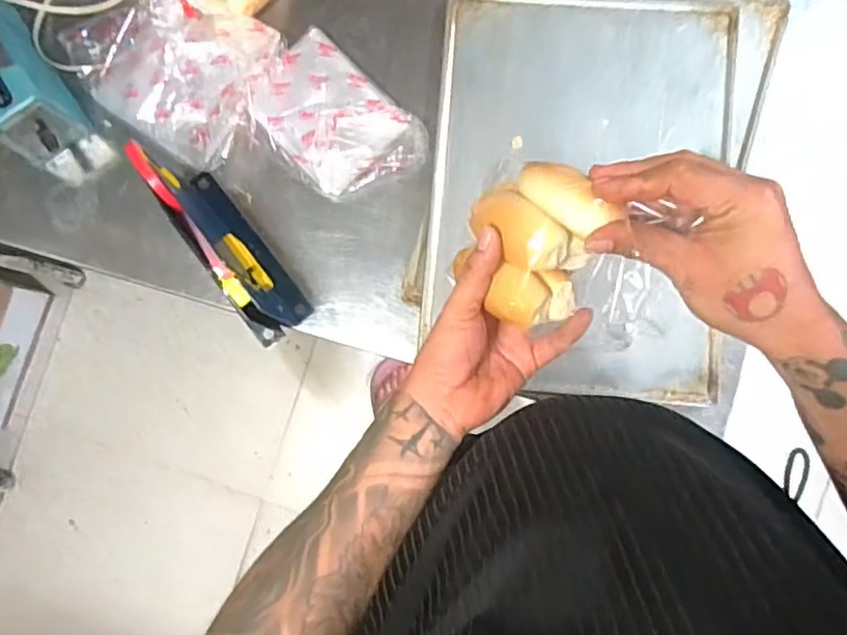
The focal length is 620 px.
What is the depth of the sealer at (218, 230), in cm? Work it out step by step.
Endpoints: (132, 139), (281, 338)
Real size ≈ 25.8 cm
Apparent size = √((281 - 132)² + (338 - 139)²) = 249 px
Depth = focal length · real size / apparent size = 620 · 25.8 / 249 = 64.2 cm
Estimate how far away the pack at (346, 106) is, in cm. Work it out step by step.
Endpoints: (283, 50), (405, 172)
Real size ≈ 19.2 cm
Apparent size = √((405 - 283)² + (172 - 50)²) = 173 px
Depth = focal length · real size / apparent size = 620 · 19.2 / 173 = 68.8 cm
